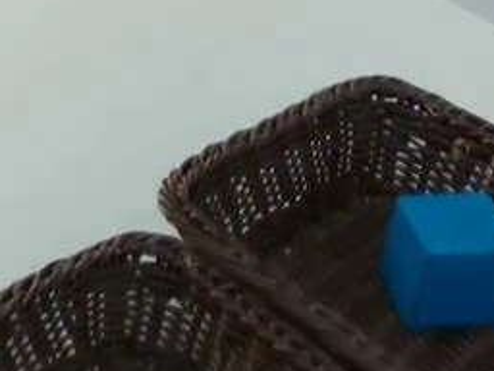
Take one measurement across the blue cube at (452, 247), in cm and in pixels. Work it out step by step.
Actual size: about 6.8 cm
Opposite edges: (452, 194), (452, 325)
Apparent size = 325 - 194 = 131 px
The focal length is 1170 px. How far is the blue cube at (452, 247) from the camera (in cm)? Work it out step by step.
Depth = focal length * actual size / apparent size = 1170 * 6.8 / 131 = 60.7 cm
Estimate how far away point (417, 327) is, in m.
0.610
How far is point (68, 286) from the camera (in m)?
0.583
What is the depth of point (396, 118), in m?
0.686
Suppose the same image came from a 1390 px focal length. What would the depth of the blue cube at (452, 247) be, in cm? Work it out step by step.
Depth = focal length * actual size / apparent size = 1390 * 6.8 / 131 = 72.2 cm
